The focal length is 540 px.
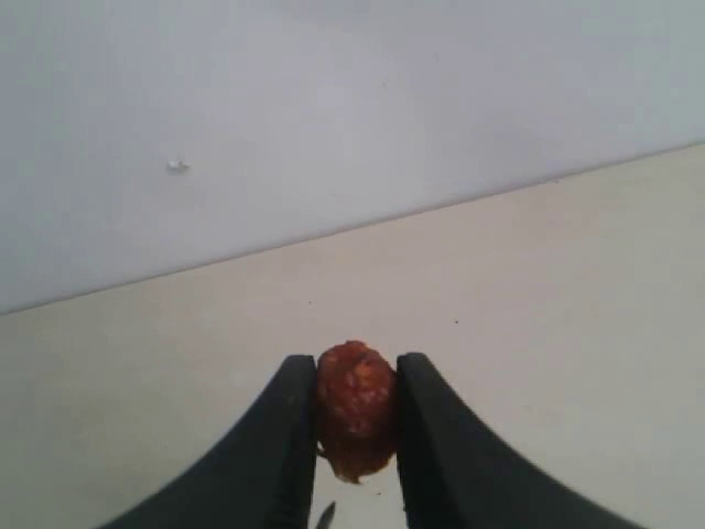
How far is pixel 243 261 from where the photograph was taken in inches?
20.46

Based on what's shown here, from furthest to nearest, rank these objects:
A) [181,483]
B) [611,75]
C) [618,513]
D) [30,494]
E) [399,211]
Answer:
[30,494], [399,211], [611,75], [618,513], [181,483]

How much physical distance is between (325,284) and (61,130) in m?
0.228

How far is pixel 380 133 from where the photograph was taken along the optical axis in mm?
358

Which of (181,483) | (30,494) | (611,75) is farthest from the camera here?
(30,494)

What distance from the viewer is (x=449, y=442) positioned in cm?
8.1

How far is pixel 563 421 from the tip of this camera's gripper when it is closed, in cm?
22.0

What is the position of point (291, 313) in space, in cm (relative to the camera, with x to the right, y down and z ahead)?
(-5.0, 5.9, 45.3)

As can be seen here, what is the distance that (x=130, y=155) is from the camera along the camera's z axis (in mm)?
414

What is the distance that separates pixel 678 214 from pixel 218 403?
1.176ft

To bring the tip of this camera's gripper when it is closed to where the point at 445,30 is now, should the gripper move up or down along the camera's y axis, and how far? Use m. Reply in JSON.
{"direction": "up", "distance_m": 0.144}

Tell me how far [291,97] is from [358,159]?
0.069 m

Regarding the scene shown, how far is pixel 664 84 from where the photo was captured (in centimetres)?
29.4

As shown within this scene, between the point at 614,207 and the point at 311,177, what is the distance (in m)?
0.207

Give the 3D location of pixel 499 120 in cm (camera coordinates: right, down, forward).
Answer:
(9.1, -7.5, 33.5)

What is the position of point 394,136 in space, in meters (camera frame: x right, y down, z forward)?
(0.029, -0.071, 0.359)

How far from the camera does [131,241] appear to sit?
534 millimetres

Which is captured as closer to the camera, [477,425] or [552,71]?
[477,425]

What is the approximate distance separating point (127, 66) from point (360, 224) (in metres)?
0.210

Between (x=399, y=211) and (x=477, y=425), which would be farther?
(x=399, y=211)

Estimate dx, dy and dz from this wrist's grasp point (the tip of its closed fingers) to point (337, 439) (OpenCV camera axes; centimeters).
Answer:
(-0.4, 0.4, -1.6)

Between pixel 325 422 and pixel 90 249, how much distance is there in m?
0.525

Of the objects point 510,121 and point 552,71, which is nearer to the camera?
point 552,71

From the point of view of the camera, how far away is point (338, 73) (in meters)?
0.318

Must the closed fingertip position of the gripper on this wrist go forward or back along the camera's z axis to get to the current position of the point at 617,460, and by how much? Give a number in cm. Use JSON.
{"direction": "forward", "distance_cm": 15.4}

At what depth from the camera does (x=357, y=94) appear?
331 millimetres

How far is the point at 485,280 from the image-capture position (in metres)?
0.365
